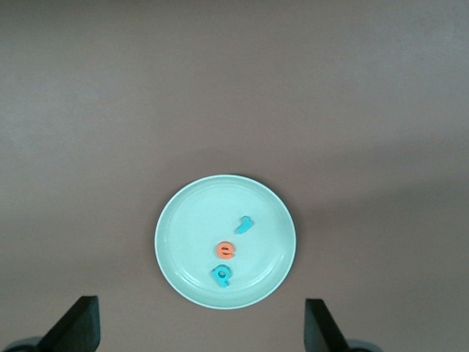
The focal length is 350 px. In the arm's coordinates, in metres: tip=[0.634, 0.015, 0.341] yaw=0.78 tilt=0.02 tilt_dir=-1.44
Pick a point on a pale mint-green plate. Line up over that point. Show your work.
Pale mint-green plate: at (202, 217)
Spot straight below the gripper: (220, 190)
Gap right in the image ≈ -0.026 m
Gap up in the image ≈ -0.040 m
Image right, in the arm's axes = (cos(yaw), sin(yaw)) = (cos(0.78), sin(0.78)) = (0.711, 0.703)
Image up, in the arm's axes = (-sin(yaw), cos(yaw)) = (-0.703, 0.711)
Move = gap right · image right + gap up · image up = -0.026 · (0.711, 0.703) + (-0.040) · (-0.703, 0.711) = (0.010, -0.047) m
New position = tip + move = (0.634, 0.015) + (0.010, -0.047) = (0.644, -0.032) m
Distance to move = √(0.010² + (-0.047)²) = 0.048 m
Lined up already (within 0.02 m)? 0.048 ≥ 0.02, so no
